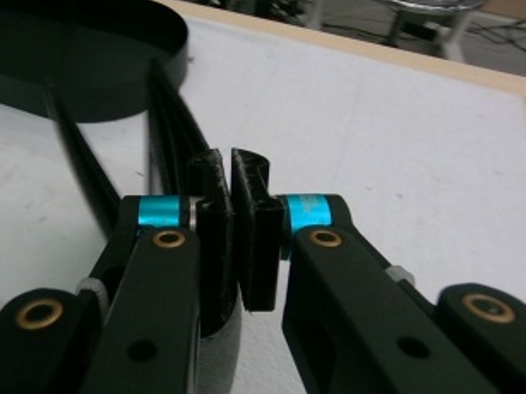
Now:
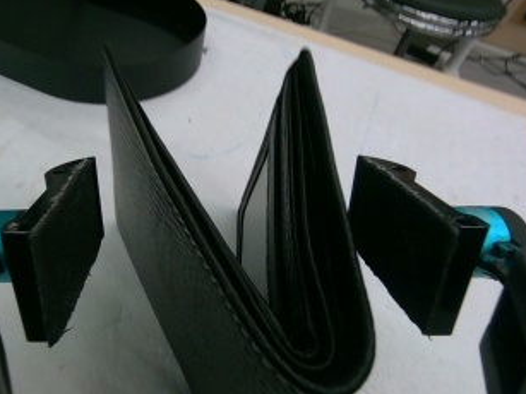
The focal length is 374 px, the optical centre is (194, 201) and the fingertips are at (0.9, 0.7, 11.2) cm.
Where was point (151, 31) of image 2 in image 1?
[139, 47]
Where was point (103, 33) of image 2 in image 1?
[96, 54]
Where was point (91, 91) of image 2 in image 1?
[88, 111]
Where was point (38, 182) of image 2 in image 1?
[45, 201]
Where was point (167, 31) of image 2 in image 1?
[154, 46]
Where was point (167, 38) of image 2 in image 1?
[154, 52]
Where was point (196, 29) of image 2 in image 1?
[179, 42]
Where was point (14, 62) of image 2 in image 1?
[14, 92]
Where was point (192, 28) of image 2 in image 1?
[177, 40]
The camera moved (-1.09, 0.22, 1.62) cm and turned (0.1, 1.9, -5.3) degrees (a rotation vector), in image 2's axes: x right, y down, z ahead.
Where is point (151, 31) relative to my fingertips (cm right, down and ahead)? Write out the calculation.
In image 1: (139, 47)
Lens distortion: small
Without the rotation = (139, 47) rotated by (-0.1, -1.9, 5.3) degrees = (141, 42)
Parallax in y = 42 − 31 = 11 px
Pixels from centre = 42 − 201 = -159 px
Depth = (focal length × move down − pixels from centre × move ahead) / parallax = (374 × 0.22 − (-159) × 1.62) / 11 = (82.28 − (-257.58)) / 11 = 339.86 / 11 = 30.9 cm
Right of the camera ≈ -3.6 cm
Down from the camera ≈ -14.2 cm
From the fingertips = (right, down, depth) − fingertips = (-3.6, -14.2, 30.9) − (0.9, 0.7, 11.2) = (-4.5, -14.9, 19.7) cm
Is that point where the fingertips would close? no
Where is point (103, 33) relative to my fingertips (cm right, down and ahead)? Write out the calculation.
In image 1: (96, 54)
Lens distortion: small, but the parallax is too slight for a reliable depth
Estimated depth ≈ 30.8 cm
Right of the camera ≈ -7.6 cm
Down from the camera ≈ -14.0 cm
From the fingertips = (right, down, depth) − fingertips = (-7.6, -14.0, 30.8) − (0.9, 0.7, 11.2) = (-8.5, -14.7, 19.6) cm
Is that point where the fingertips would close? no
